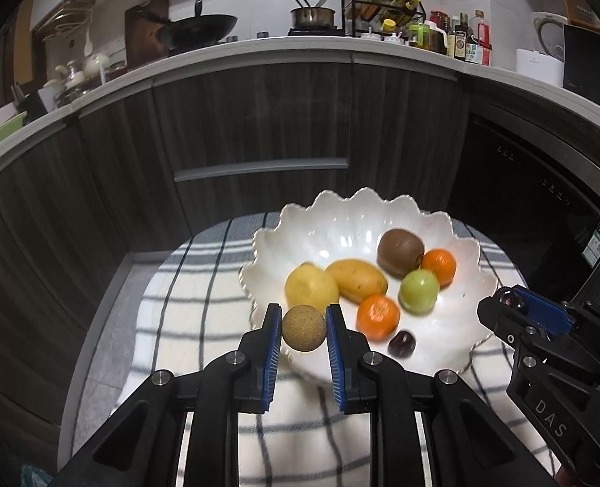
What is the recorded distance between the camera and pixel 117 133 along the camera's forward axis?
0.625 m

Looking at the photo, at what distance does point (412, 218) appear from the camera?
33.9 centimetres

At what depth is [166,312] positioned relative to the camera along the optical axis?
28.7cm

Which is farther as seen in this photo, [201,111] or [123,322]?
[123,322]

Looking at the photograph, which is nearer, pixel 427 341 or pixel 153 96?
pixel 427 341

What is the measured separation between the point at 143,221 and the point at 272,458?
3.198ft

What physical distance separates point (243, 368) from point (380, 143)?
0.800m

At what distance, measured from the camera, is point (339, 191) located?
32.95 inches

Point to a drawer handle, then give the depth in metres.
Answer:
[262,169], 0.768 metres

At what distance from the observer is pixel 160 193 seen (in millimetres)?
799

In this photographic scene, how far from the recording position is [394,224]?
35.3 centimetres

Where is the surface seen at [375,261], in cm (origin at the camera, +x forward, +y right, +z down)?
(33.9, 10.6, 2.6)

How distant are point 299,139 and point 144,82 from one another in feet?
1.774

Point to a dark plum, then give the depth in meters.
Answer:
(402, 344), 0.220 meters

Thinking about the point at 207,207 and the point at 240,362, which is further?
the point at 207,207

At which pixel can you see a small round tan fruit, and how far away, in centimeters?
[303,328], 11.1 centimeters

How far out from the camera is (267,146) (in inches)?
28.68

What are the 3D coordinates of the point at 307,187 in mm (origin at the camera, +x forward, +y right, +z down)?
(822, 24, -186)

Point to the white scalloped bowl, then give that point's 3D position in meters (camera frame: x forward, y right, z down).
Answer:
(347, 232), at (0.361, 0.069, -0.016)

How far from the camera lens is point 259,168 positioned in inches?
30.13

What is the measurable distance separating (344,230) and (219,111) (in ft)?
1.831
